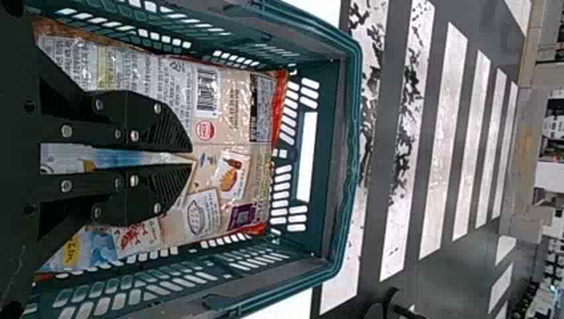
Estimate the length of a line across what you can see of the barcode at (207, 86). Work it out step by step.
Actual size ≈ 3.2 cm
Endpoints: (207, 69), (207, 110)
Size in the image = 110 − 69 = 41 px
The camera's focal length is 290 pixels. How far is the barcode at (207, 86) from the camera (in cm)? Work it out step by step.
Depth = focal length × actual size ÷ size in the image = 290 × 3.2 ÷ 41 = 22.6 cm
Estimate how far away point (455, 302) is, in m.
3.775
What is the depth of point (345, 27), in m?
1.649
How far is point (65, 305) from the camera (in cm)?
16.9
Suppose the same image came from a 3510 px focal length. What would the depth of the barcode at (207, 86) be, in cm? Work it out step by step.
Depth = focal length × actual size ÷ size in the image = 3510 × 3.2 ÷ 41 = 274.0 cm
